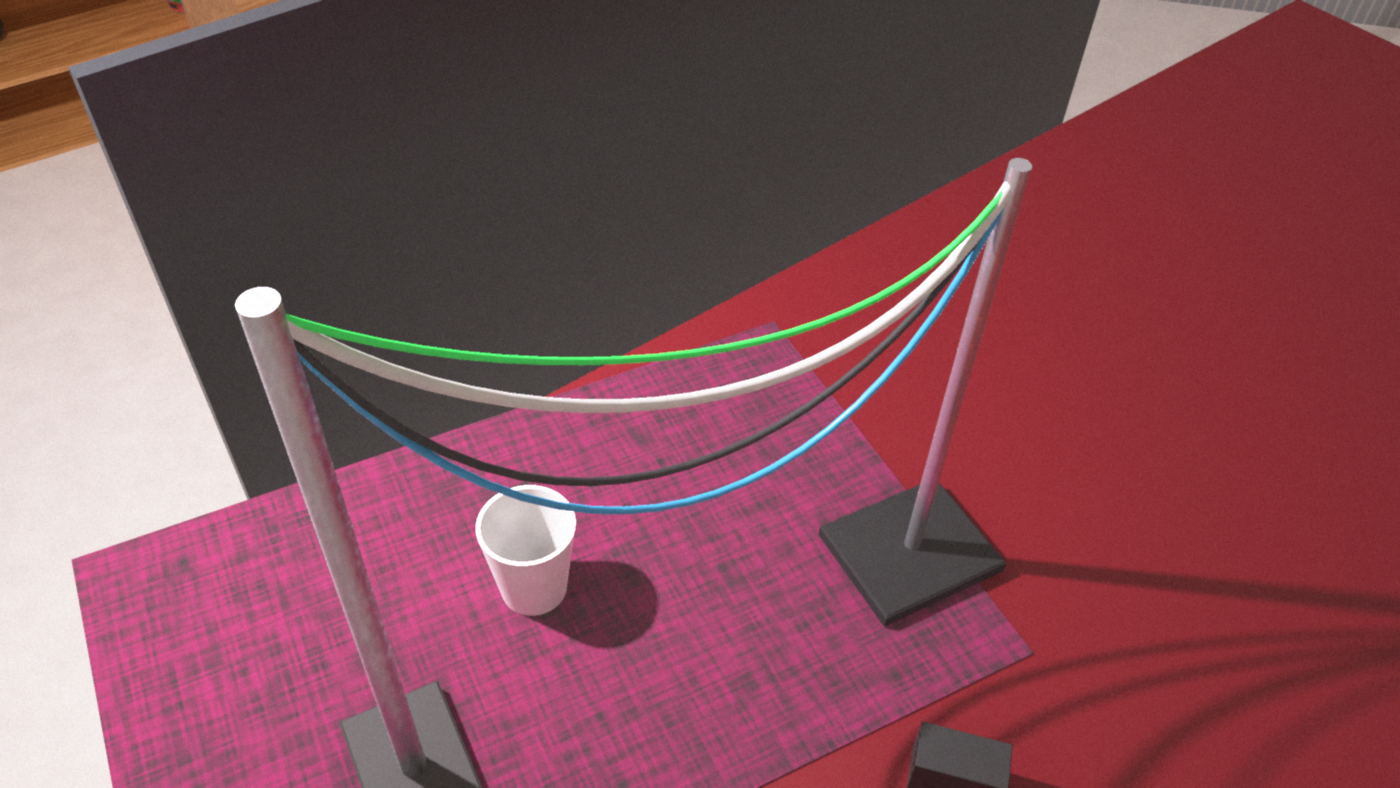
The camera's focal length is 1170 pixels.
Q1. Say how far the cup at column 527, row 542 is from the surface at column 857, row 564.
A: 16.7 cm
B: 41.7 cm
C: 10.6 cm
D: 26.4 cm
A1. D

Q2. For the surface at column 891, row 610 and the surface at column 441, row 87, whose distance to the camera is larger?
A: the surface at column 441, row 87
B: the surface at column 891, row 610
A2. A

Q3. Give an estimate of the distance between the surface at column 396, row 582 and the surface at column 986, row 761.
A: 46.8 cm
B: 87.0 cm
A3. A

